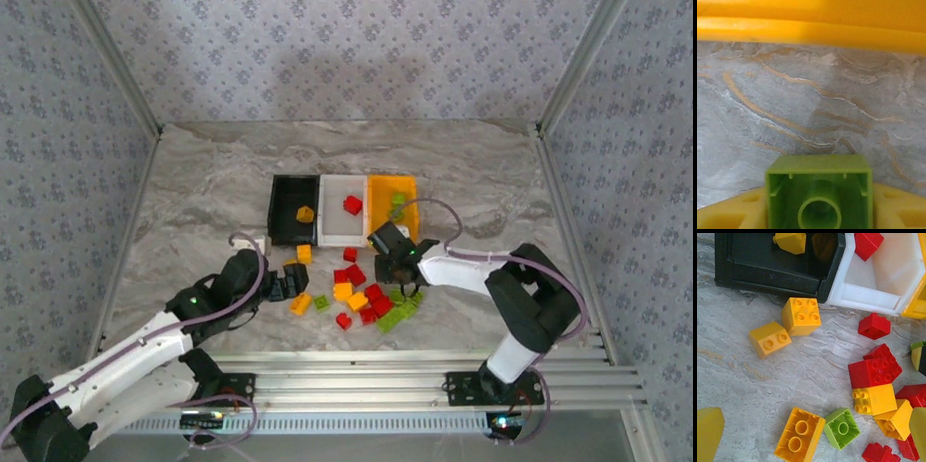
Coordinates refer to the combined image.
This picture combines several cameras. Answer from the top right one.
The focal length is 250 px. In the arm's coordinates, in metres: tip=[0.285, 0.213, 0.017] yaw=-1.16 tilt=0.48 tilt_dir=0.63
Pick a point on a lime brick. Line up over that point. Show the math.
Lime brick: pixel (819, 209)
Spot straight below the gripper: (821, 196)
Gap right in the image: about 0.000 m
Gap up in the image: about -0.002 m
Image right, in the arm's axes = (cos(yaw), sin(yaw)) = (cos(-1.16), sin(-1.16)) = (0.399, -0.917)
Image up, in the arm's axes = (-sin(yaw), cos(yaw)) = (0.917, 0.399)
Move = gap right * image right + gap up * image up = 0.000 * (0.399, -0.917) + (-0.002) * (0.917, 0.399) = (-0.002, -0.001) m
Goal = tip + move = (0.285, 0.213) + (-0.002, -0.001) = (0.283, 0.212) m
Length of the move = sqrt((-0.002)^2 + (-0.001)^2) = 0.002 m
Already lined up (within 0.02 m)? 0.002 < 0.02, so yes
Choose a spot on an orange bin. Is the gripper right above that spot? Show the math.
Orange bin: pixel (806, 21)
Spot straight below the gripper: (821, 196)
Gap right in the image: about 0.001 m
Gap up in the image: about 0.055 m
Image right, in the arm's axes = (cos(yaw), sin(yaw)) = (cos(-1.16), sin(-1.16)) = (0.399, -0.917)
Image up, in the arm's axes = (-sin(yaw), cos(yaw)) = (0.917, 0.399)
Move = gap right * image right + gap up * image up = 0.001 * (0.399, -0.917) + 0.055 * (0.917, 0.399) = (0.051, 0.021) m
Goal = tip + move = (0.285, 0.213) + (0.051, 0.021) = (0.336, 0.234) m
Length of the move = sqrt(0.051^2 + 0.021^2) = 0.055 m
Lined up (within 0.02 m)? 0.055 >= 0.02, so no
